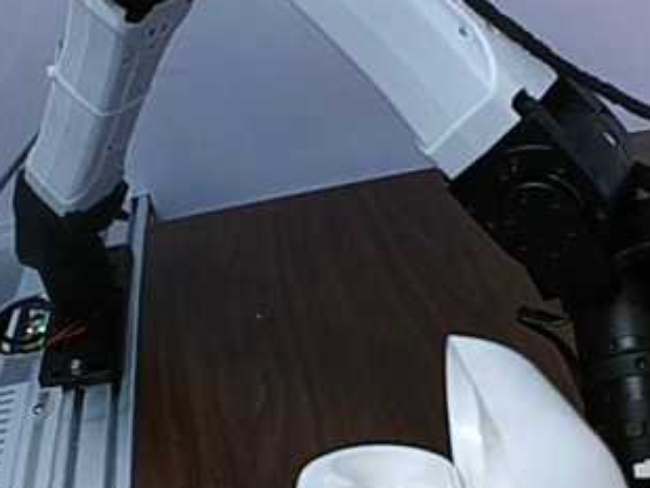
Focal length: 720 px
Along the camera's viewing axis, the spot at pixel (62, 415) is 50.3 centimeters out.
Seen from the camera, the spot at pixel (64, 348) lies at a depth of 55.6 centimeters.
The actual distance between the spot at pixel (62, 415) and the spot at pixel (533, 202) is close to 38.6 centimeters.
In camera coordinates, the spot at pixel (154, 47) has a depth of 40.6 centimeters.
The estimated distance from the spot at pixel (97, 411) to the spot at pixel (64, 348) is 7.9 centimeters.
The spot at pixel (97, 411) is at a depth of 50.4 centimeters.
